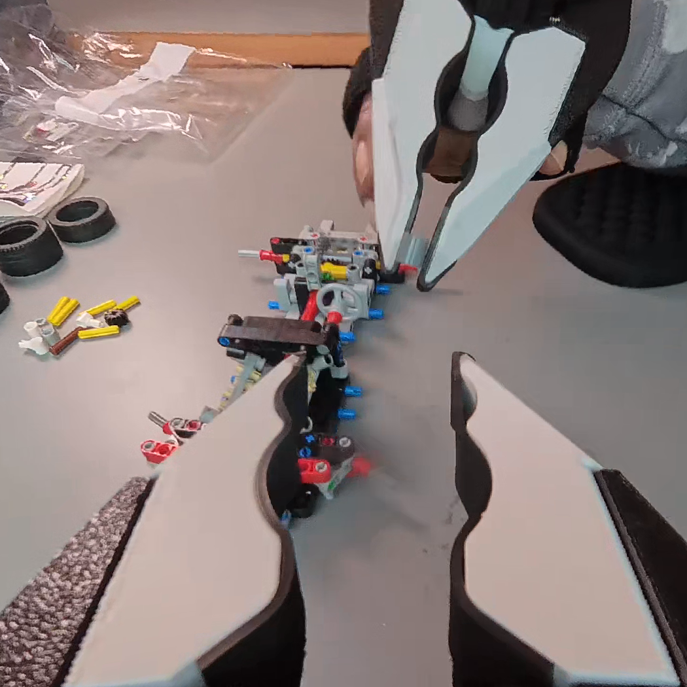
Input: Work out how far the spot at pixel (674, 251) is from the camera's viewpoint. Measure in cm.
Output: 32.3 centimetres
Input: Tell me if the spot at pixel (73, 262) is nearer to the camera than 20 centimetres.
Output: nope
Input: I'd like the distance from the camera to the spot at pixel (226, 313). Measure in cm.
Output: 35.1 centimetres
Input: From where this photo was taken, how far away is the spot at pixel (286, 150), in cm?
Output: 51.8 centimetres
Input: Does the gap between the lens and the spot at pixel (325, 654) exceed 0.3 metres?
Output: nope
